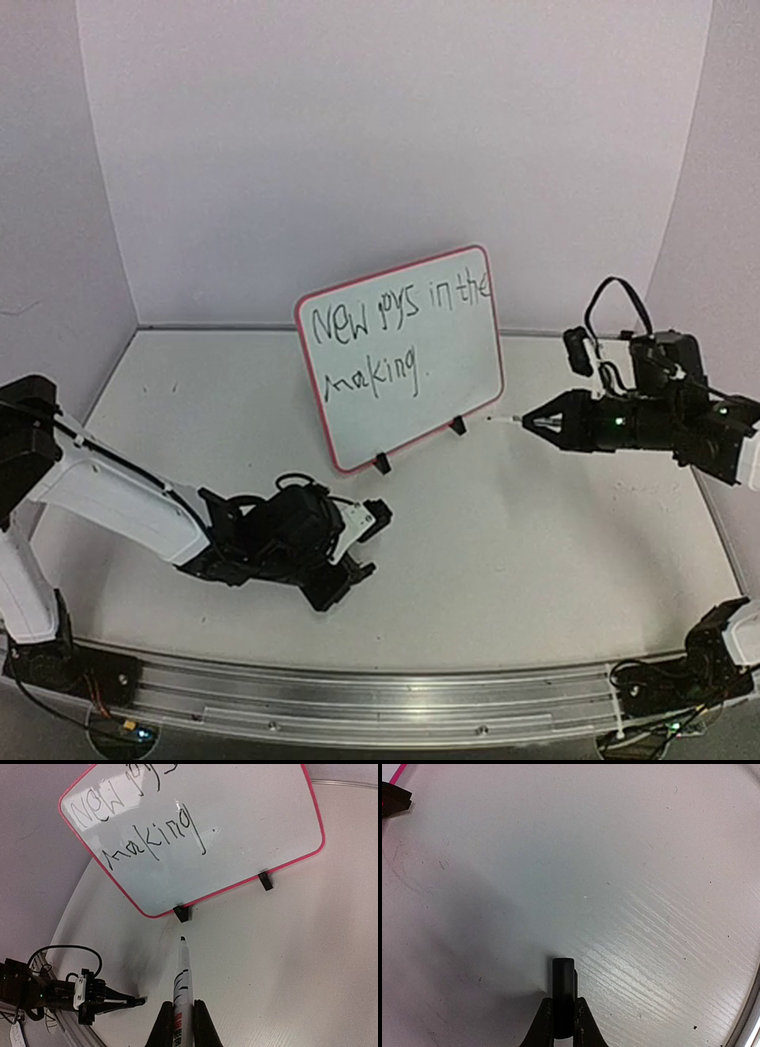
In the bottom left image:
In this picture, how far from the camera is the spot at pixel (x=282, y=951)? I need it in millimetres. about 264 millimetres
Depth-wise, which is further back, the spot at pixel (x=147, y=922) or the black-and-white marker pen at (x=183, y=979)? the spot at pixel (x=147, y=922)
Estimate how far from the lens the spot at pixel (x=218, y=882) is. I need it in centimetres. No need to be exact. about 32 centimetres
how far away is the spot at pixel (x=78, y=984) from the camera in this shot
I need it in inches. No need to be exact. about 10 inches
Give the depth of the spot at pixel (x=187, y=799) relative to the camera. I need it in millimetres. about 243 millimetres
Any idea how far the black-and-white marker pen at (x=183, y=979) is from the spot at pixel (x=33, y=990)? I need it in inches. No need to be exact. about 11 inches
